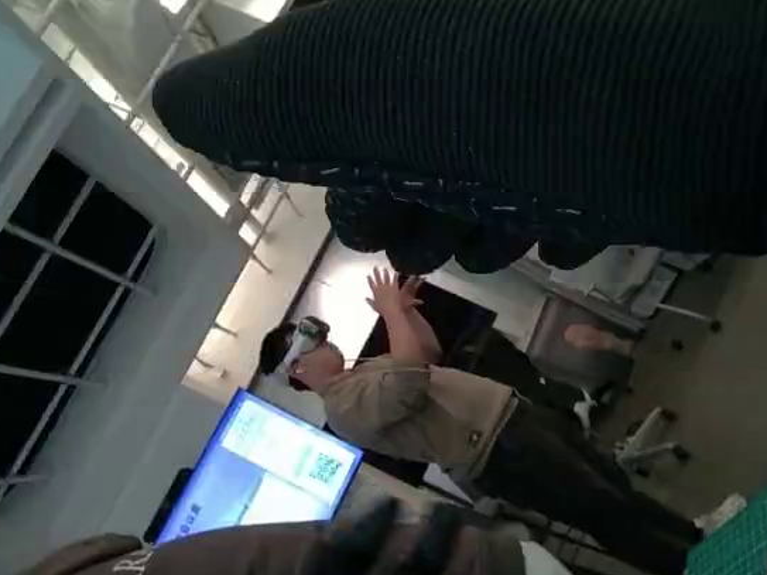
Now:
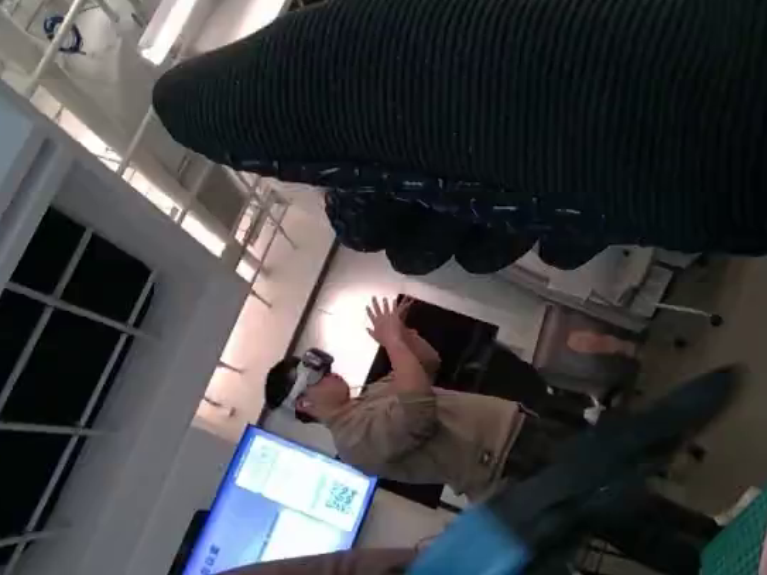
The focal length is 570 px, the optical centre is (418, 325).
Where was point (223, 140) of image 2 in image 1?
on the gripper
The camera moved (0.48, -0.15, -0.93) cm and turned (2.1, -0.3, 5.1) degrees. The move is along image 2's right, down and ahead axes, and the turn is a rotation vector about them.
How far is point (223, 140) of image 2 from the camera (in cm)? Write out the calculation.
Same point in image 1: it moves with the camera, so can't triangulate
Estimated depth ≈ 10.7 cm
